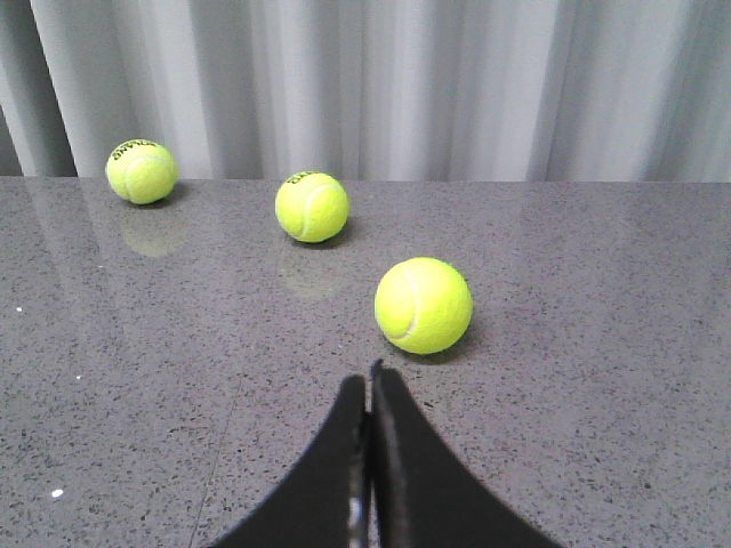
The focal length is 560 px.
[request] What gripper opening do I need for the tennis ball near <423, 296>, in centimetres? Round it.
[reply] 7
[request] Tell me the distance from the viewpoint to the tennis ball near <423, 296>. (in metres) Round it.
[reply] 0.36
